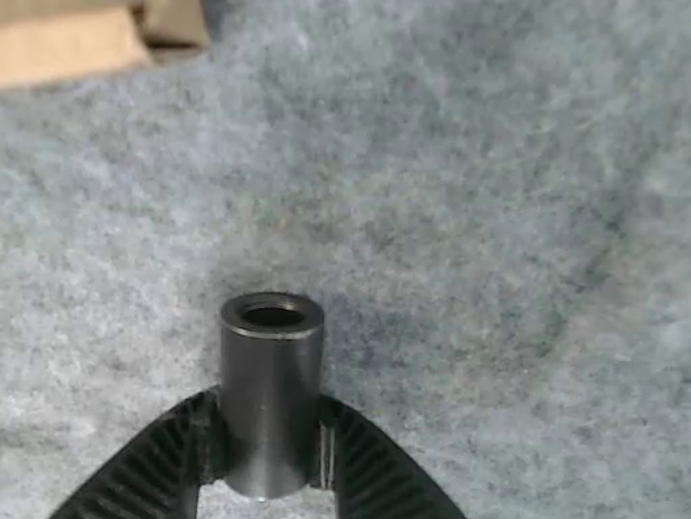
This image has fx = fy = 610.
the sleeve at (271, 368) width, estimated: 1.8 centimetres
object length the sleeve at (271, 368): 3.8 centimetres
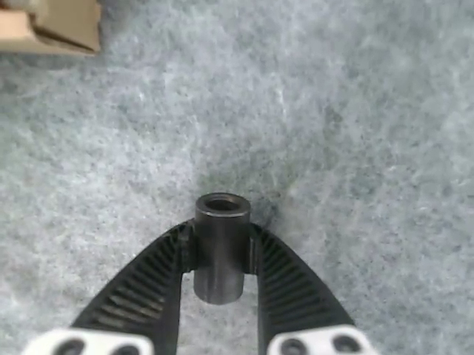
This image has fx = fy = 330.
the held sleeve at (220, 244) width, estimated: 1.9 centimetres
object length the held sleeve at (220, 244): 3.9 centimetres
